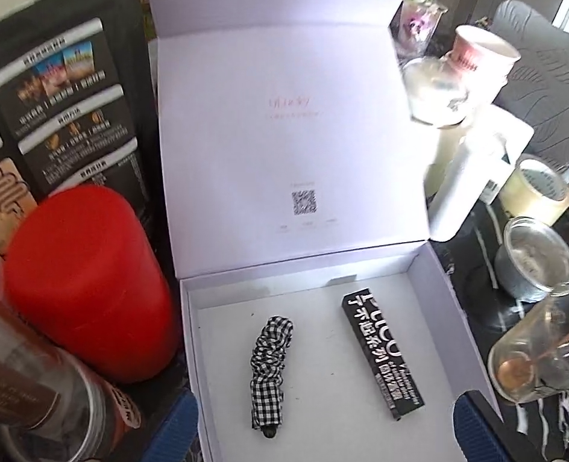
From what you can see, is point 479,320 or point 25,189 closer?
point 25,189

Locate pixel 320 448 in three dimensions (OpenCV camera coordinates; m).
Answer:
(0.026, 0.173, 0.259)

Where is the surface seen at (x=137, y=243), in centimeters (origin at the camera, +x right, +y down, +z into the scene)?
(-9.2, 0.5, 21.8)

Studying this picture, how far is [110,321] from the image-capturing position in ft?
0.681

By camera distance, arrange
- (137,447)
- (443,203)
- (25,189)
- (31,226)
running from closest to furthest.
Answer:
1. (137,447)
2. (31,226)
3. (25,189)
4. (443,203)

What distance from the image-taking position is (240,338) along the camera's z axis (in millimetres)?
316

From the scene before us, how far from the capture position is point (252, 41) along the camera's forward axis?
0.309 m

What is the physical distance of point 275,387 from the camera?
0.270 m

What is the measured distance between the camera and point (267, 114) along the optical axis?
12.04 inches

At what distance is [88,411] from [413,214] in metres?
0.297

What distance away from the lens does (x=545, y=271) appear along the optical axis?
1.170 feet

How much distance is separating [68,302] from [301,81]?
253 mm

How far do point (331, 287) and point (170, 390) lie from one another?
0.178 meters

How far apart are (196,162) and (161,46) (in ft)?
0.400

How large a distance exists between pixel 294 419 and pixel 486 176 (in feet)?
0.946

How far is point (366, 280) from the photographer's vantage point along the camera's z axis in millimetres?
354

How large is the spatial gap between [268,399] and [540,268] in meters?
0.347

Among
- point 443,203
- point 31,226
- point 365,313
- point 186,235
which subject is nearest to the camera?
point 31,226

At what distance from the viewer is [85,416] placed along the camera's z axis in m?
0.176

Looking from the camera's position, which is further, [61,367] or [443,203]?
[443,203]

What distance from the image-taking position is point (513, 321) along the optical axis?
33.6cm

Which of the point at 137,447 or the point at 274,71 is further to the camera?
the point at 274,71

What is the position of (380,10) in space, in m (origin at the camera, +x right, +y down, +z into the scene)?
(0.084, -0.219, 0.307)
